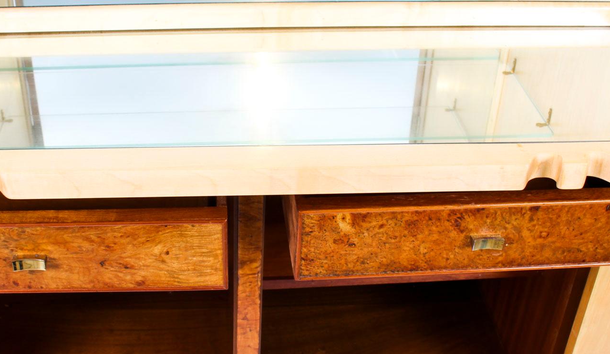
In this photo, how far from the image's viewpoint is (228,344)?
1096 millimetres

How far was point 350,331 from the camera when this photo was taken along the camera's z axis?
3.73 feet

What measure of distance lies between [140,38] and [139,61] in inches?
1.1

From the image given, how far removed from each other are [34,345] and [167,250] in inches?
21.2

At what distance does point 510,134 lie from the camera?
0.69 m

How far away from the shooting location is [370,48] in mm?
800

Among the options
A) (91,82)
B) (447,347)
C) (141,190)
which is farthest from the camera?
(447,347)

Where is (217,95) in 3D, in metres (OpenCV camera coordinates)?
(-0.09, -0.08, 0.72)

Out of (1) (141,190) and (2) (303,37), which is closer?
(1) (141,190)

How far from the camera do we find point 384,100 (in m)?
0.74

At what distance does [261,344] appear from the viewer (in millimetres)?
1107

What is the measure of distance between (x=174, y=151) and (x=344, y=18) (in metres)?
0.28

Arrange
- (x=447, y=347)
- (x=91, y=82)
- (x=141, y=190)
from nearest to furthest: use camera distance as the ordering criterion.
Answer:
1. (x=141, y=190)
2. (x=91, y=82)
3. (x=447, y=347)

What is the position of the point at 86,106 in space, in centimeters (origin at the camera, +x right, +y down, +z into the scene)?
(-22, -7, 72)

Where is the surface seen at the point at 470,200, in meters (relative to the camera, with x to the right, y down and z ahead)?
(0.15, 0.02, 0.66)

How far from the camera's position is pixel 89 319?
113cm

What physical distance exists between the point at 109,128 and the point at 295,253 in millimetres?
208

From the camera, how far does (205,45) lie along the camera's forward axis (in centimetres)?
78

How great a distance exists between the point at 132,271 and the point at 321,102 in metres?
0.25

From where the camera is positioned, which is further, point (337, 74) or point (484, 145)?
point (337, 74)

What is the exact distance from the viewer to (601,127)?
0.71 metres

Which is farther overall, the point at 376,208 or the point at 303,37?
the point at 303,37

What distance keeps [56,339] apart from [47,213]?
1.70ft
